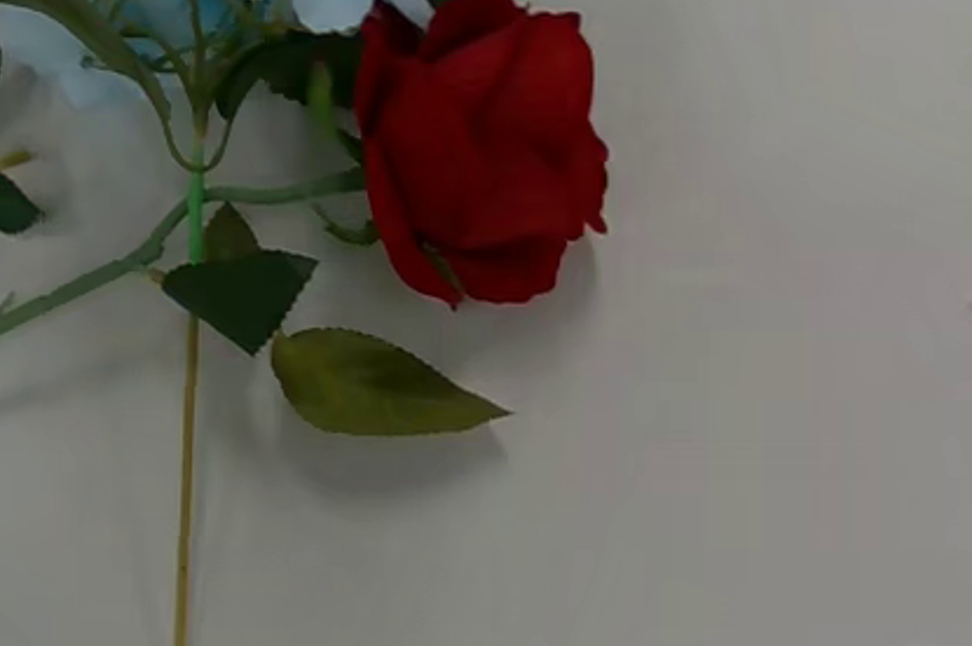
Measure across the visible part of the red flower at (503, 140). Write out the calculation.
Real size ≈ 5.9 cm
Endpoints: (366, 161), (591, 128)
Apparent size = √((591 − 366)² + (161 − 128)²) = 227 px
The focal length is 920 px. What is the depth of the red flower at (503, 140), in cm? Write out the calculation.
Depth = focal length × real size ÷ apparent size = 920 × 5.9 ÷ 227 = 23.9 cm
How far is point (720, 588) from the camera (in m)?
0.249
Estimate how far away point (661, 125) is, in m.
0.295
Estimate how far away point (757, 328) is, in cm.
26.8
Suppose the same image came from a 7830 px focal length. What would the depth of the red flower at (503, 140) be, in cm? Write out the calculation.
Depth = focal length × real size ÷ apparent size = 7830 × 5.9 ÷ 227 = 203.5 cm
